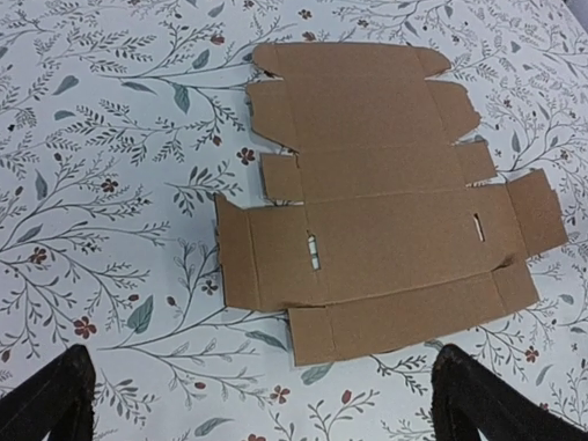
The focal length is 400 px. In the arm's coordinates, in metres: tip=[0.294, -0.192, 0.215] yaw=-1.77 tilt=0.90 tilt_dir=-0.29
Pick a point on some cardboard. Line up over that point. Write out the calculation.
Cardboard: at (396, 255)
Spot straight below the gripper: (231, 360)
Offset right in the image ≈ 0.144 m
Offset up in the image ≈ 0.089 m
Image right, in the arm's axes = (cos(yaw), sin(yaw)) = (cos(-1.77), sin(-1.77)) = (-0.198, -0.980)
Image up, in the arm's axes = (-sin(yaw), cos(yaw)) = (0.980, -0.198)
Move = offset right × image right + offset up × image up = 0.144 × (-0.198, -0.980) + 0.089 × (0.980, -0.198) = (0.059, -0.159) m
New position = tip + move = (0.294, -0.192) + (0.059, -0.159) = (0.353, -0.351) m
Distance to move = √(0.059² + (-0.159)²) = 0.170 m
Lined up already (within 0.02 m)? 0.170 ≥ 0.02, so no
